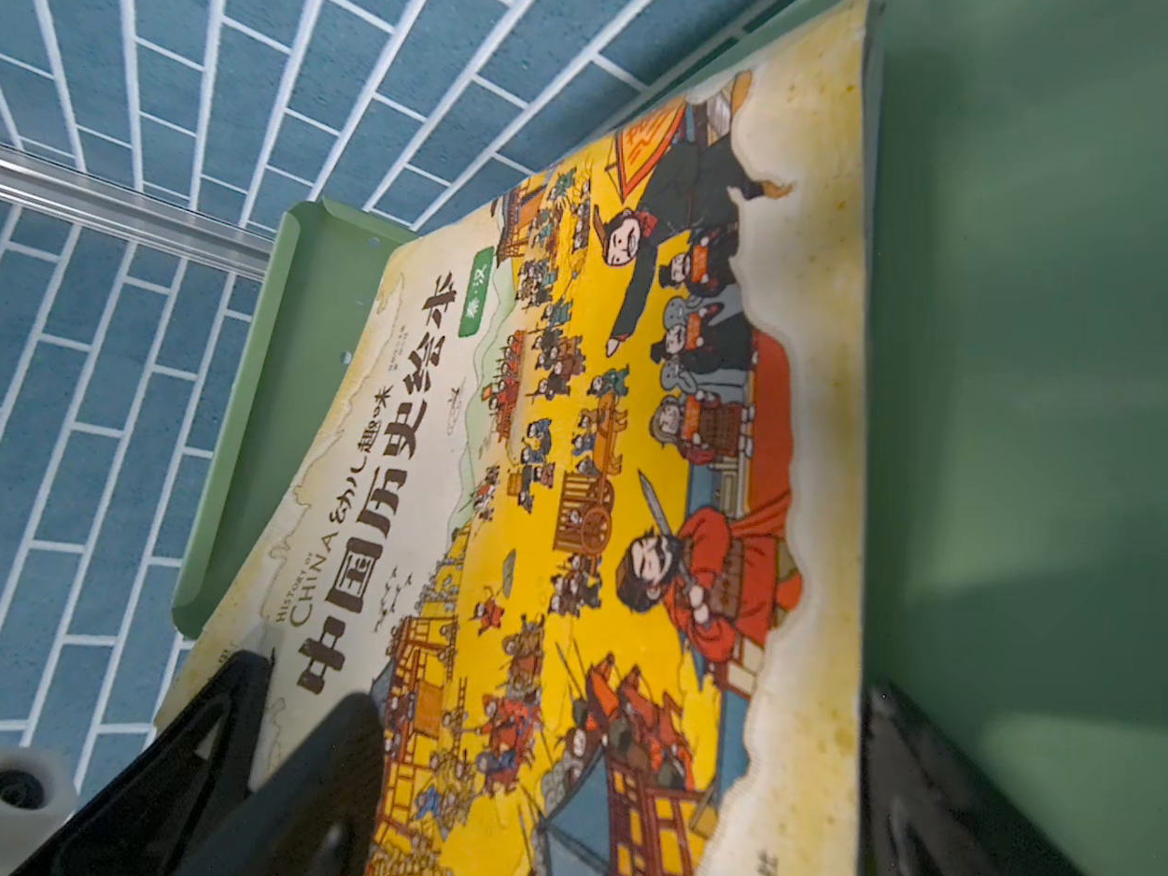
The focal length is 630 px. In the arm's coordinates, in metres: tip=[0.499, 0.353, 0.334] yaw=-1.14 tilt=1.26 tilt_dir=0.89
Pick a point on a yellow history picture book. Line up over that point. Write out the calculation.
Yellow history picture book: pixel (559, 550)
Where the gripper would land: (717, 725)
Gap right in the image ≈ -0.044 m
Gap up in the image ≈ 0.037 m
Image right, in the arm's axes = (cos(yaw), sin(yaw)) = (cos(-1.14), sin(-1.14)) = (0.418, -0.909)
Image up, in the arm's axes = (-sin(yaw), cos(yaw)) = (0.909, 0.418)
Move = gap right × image right + gap up × image up = -0.044 × (0.418, -0.909) + 0.037 × (0.909, 0.418) = (0.015, 0.055) m
Goal = tip + move = (0.499, 0.353) + (0.015, 0.055) = (0.514, 0.408) m
Distance to move = √(0.015² + 0.055²) = 0.057 m
Lined up before the move (within 0.02 m)? 0.057 ≥ 0.02, so no
